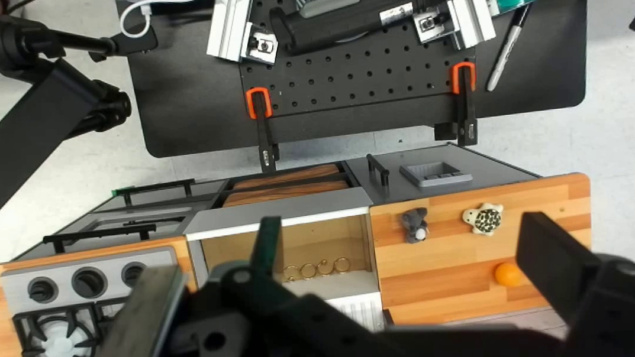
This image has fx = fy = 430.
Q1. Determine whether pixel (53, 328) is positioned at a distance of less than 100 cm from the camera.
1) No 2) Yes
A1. 2

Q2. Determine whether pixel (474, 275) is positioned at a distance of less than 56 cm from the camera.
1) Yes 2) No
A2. 2

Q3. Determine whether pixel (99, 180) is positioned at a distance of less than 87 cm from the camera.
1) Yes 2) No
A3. 2

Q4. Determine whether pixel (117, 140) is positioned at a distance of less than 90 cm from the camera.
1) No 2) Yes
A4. 1

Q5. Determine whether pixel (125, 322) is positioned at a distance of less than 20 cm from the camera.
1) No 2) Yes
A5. 2

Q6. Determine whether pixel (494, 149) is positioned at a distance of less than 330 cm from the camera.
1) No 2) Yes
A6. 2

